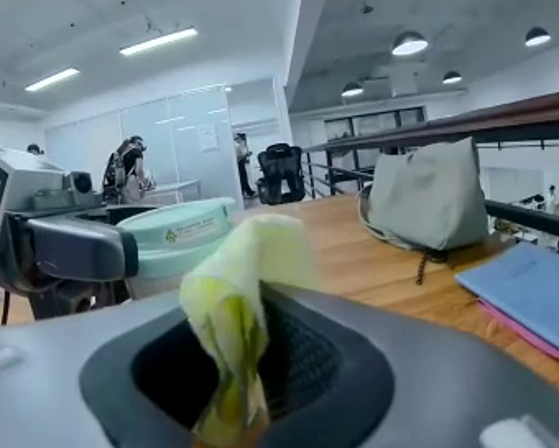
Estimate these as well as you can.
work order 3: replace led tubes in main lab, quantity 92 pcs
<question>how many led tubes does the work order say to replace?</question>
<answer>the work order says to replace 92 pcs.</answer>
<question>Relative to the camera, is the spot at (x=329, y=287) nearer than the yellow cloth seen at (x=237, y=307)? True or false?</question>
<answer>false</answer>
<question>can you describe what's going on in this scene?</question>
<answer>it's a bright indoor workspace with a wooden table, where a yellowish cloth is held up close to the camera by a dark gripper. a soft grey-green bag, a pale green tub and some folded blue and pink items are around it. a few people are in the background near glass partitions, and there's a black chair back there too.</answer>
<question>Is the spot at (x=176, y=7) nearer to the point the photo was taken from than the spot at (x=155, y=325)? True or false?</question>
<answer>false</answer>
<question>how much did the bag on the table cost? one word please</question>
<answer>unknown</answer>
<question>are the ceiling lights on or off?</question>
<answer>the ceiling lights are on.</answer>
